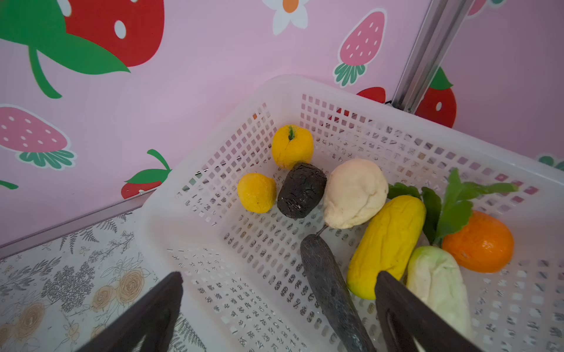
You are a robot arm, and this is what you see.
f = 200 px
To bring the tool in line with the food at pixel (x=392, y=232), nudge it right.
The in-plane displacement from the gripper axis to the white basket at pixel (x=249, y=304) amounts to 0.028m to the left and 0.118m down.
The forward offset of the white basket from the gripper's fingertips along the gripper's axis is 0.062m.
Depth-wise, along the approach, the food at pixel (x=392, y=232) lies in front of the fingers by 0.093m.
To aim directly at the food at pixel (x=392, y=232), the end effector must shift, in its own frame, down.
